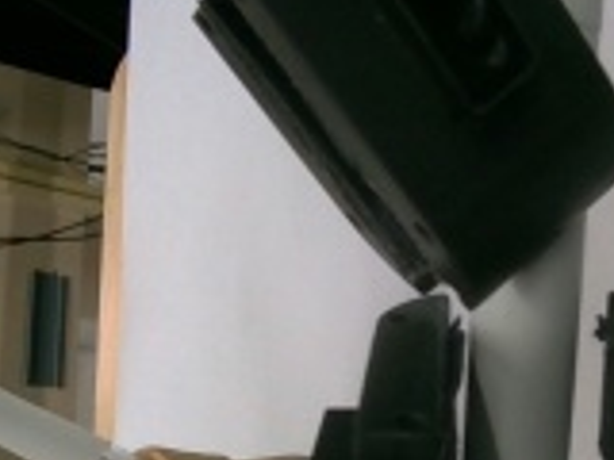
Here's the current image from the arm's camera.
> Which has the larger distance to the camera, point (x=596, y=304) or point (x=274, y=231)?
point (x=274, y=231)
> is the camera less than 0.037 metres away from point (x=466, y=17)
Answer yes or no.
no
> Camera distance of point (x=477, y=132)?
approx. 0.076 metres
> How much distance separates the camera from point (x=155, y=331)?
approx. 0.435 metres
